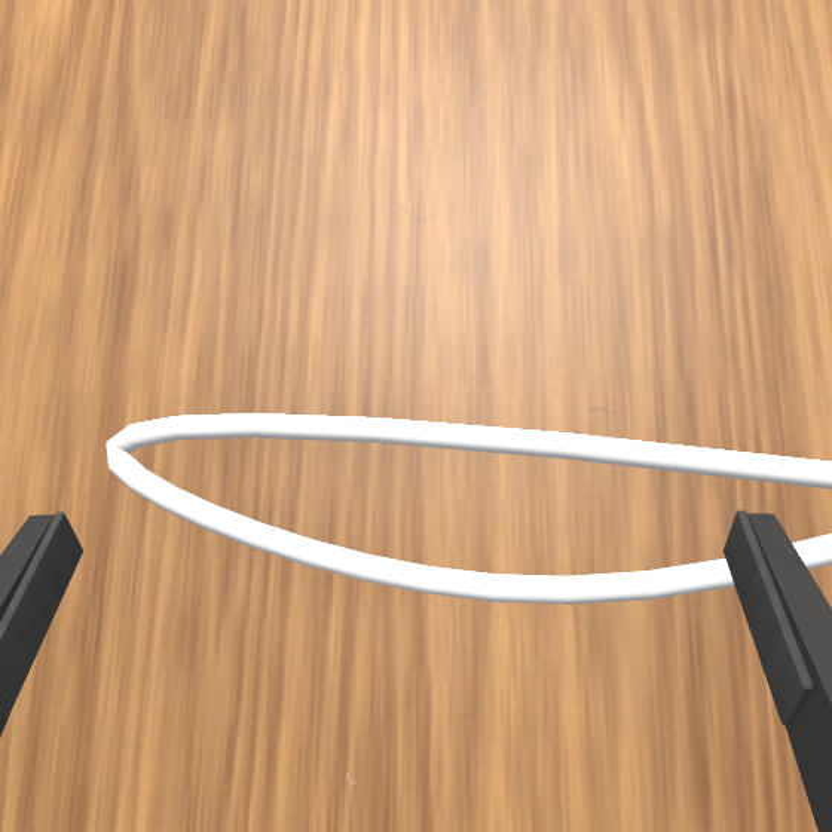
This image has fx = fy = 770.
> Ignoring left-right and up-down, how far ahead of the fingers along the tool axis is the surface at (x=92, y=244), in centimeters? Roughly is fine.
about 7 cm
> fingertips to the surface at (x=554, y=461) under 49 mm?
yes
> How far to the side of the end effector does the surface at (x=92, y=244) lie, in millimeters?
left by 71 mm
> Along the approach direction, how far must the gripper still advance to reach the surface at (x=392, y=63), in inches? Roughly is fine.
about 4 in
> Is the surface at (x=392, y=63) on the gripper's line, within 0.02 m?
no
